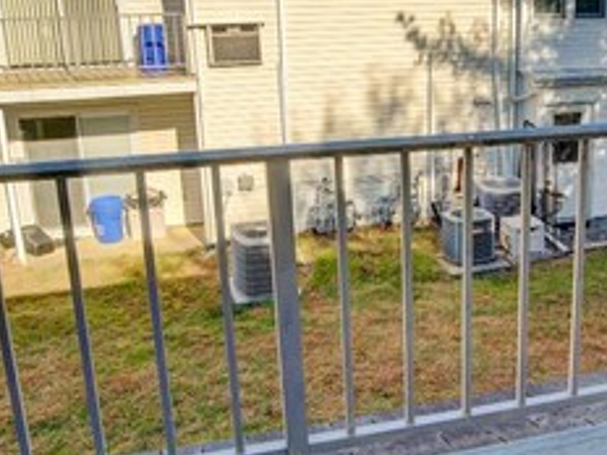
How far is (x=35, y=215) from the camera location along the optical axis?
1027cm

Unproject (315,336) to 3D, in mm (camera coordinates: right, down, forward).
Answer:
(160, 958, 6509)

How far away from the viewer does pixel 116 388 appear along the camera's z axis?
576 centimetres

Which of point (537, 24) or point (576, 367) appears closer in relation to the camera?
point (576, 367)

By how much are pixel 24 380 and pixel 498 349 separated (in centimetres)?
372

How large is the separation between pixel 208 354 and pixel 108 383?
832mm

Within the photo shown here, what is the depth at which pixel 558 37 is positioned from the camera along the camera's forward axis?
31.0ft

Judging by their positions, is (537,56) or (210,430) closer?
(210,430)

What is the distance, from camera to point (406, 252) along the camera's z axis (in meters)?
1.88

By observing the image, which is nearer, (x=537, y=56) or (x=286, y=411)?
(x=286, y=411)

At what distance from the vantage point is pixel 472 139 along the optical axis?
5.59 feet

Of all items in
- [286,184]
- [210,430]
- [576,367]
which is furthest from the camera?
[210,430]

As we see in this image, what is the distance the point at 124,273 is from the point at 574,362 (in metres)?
7.30

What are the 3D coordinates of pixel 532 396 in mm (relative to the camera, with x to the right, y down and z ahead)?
(726, 525, 2171)

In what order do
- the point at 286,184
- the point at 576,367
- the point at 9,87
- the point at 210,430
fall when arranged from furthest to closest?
1. the point at 9,87
2. the point at 210,430
3. the point at 576,367
4. the point at 286,184

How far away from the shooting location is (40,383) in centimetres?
594

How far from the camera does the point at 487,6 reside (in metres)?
9.33

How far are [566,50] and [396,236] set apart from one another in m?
3.57

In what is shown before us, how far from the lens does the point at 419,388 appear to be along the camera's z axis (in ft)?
17.0

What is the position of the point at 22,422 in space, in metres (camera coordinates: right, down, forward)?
(-0.67, 0.47, 1.93)

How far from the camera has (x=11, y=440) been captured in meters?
5.15

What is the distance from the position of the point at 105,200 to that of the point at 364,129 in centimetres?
355

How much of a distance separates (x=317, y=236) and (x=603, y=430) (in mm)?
7568
